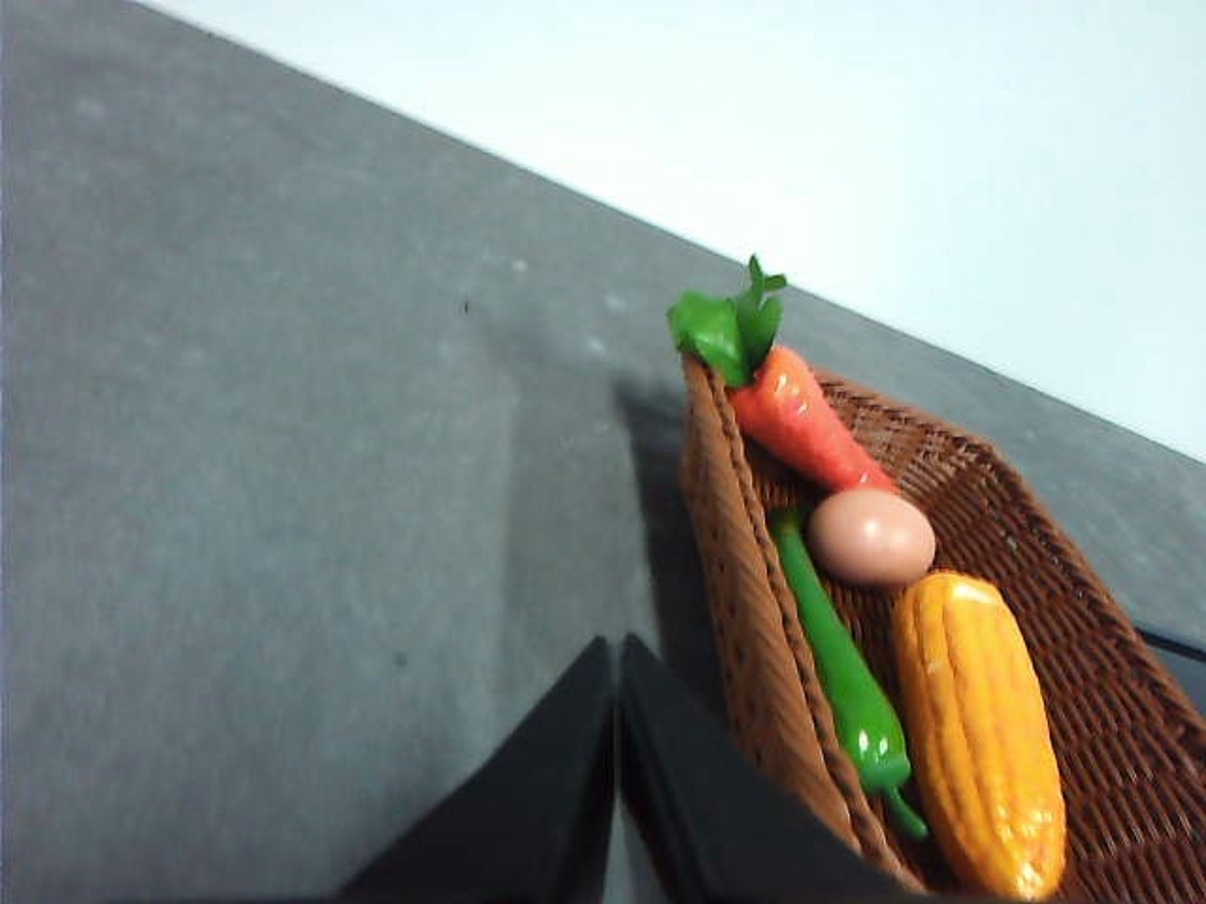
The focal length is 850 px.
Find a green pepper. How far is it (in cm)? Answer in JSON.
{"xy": [843, 663], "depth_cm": 28.7}
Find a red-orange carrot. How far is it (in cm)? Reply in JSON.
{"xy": [809, 417], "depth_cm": 39.1}
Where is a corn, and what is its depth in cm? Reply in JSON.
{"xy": [975, 727], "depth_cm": 27.6}
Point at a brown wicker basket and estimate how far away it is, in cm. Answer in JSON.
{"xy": [754, 624], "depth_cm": 25.6}
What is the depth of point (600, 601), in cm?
32.8
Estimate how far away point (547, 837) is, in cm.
7.5
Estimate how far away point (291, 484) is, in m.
0.30
